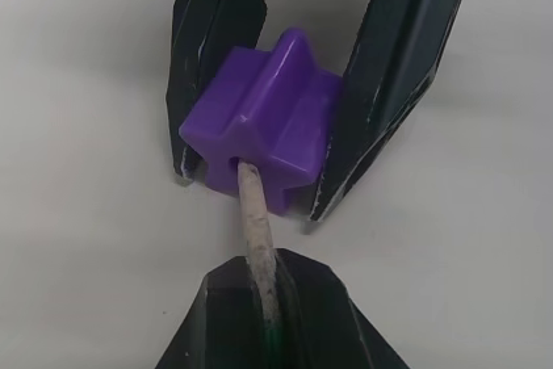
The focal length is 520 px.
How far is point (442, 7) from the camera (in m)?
0.10
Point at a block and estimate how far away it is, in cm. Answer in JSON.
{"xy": [262, 126], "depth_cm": 10.4}
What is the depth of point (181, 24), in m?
0.12
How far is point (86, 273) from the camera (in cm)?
11.9
